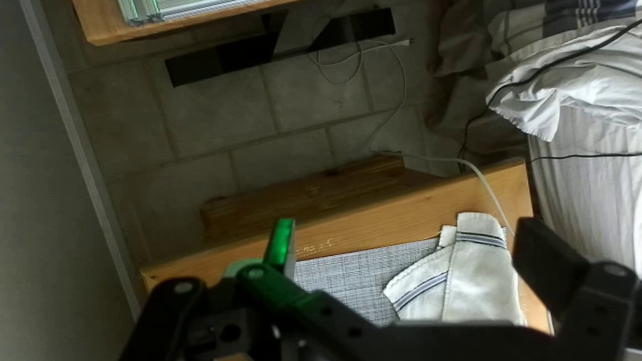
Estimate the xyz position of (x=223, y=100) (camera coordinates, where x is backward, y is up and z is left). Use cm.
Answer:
(-124.6, 24.2, 29.6)

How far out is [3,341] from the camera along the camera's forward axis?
2.128 feet

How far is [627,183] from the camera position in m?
0.801

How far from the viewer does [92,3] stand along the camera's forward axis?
48.4 cm

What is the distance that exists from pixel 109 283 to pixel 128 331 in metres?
0.142

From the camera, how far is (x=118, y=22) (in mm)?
490

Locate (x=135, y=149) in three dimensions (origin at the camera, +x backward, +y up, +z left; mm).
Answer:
(-1223, 93, 549)

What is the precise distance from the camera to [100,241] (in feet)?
3.647

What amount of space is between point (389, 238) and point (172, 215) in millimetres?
814

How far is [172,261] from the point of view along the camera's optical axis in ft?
2.108

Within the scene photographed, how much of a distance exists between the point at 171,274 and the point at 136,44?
0.819m

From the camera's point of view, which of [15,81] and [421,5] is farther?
[421,5]

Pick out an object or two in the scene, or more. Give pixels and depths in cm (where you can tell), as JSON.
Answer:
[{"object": "towel", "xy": [479, 281], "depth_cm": 69.8}, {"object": "cord", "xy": [479, 173]}]

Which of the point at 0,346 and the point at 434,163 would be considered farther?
the point at 434,163

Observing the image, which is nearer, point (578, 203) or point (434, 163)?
point (578, 203)

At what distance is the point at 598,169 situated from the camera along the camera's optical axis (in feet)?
2.796

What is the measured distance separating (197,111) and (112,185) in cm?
33.1

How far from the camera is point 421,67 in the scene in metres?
1.332
